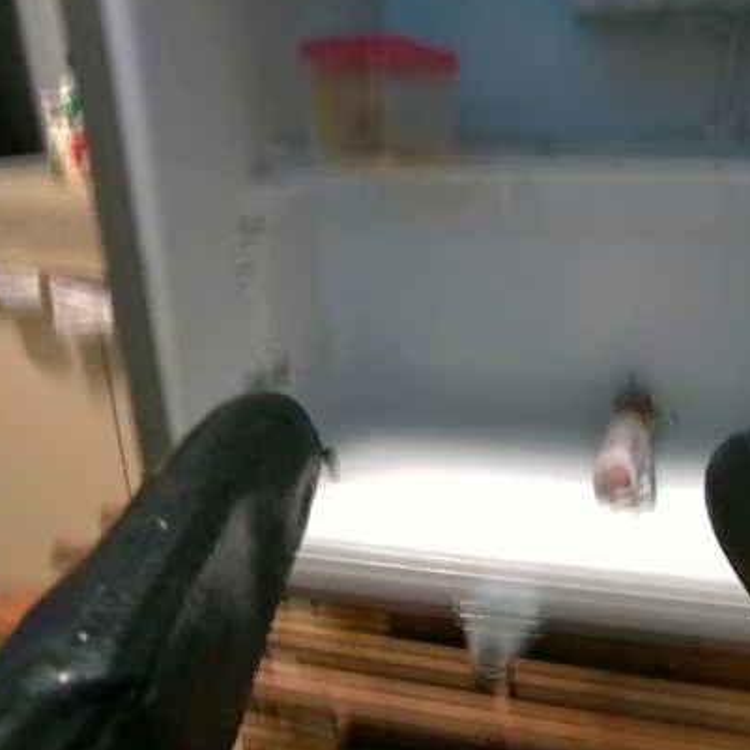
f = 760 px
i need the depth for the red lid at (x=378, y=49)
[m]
0.405
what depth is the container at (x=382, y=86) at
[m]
0.414
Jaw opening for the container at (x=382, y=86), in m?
0.063
